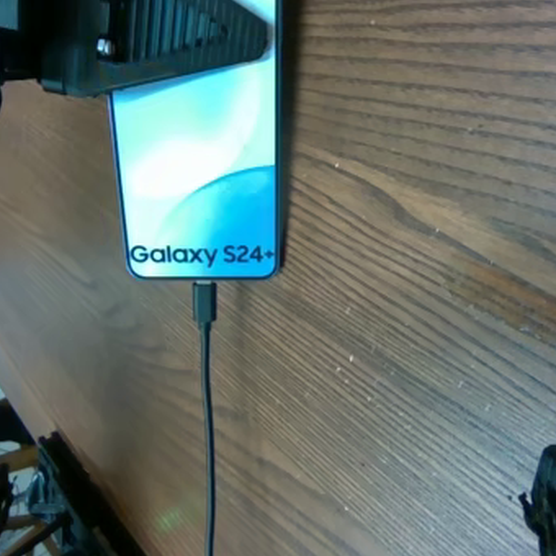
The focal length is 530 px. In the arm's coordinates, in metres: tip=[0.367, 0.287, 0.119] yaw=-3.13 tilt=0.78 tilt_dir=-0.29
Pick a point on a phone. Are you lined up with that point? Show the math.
Phone: at (193, 121)
Spot straight below the gripper: (528, 320)
Error right in the image ≈ -0.136 m
Error up in the image ≈ 0.071 m
Image right, in the arm's axes = (cos(yaw), sin(yaw)) = (cos(-3.13), sin(-3.13)) = (-1.000, -0.012)
Image up, in the arm's axes = (-sin(yaw), cos(yaw)) = (0.012, -1.000)
Move = error right * image right + error up * image up = -0.136 * (-1.000, -0.012) + 0.071 * (0.012, -1.000) = (0.137, -0.069) m
Target = tip + move = (0.367, 0.287) + (0.137, -0.069) = (0.504, 0.218) m
Length of the move = sqrt(0.137^2 + (-0.069)^2) = 0.153 m
Lined up (within 0.02 m)? 0.153 >= 0.02, so no
